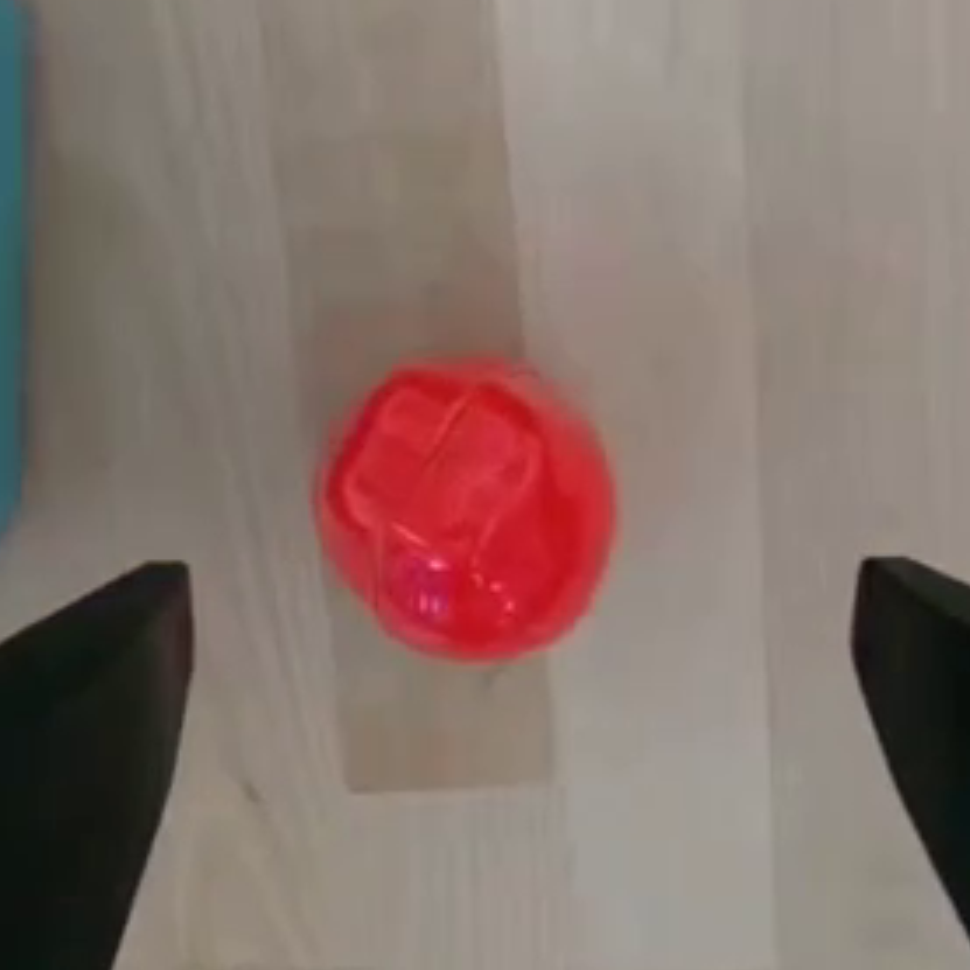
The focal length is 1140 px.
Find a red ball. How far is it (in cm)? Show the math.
Position in the image: (463, 499)
Endpoints: (363, 403), (578, 619)
Apparent span = √((578 - 363)² + (619 - 403)²) = 305 px
Real span ≈ 5.3 cm
Depth = focal length · real span / apparent span = 1140 · 5.3 / 305 = 19.8 cm
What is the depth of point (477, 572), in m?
0.19
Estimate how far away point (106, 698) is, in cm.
8.3
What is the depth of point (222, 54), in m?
0.23
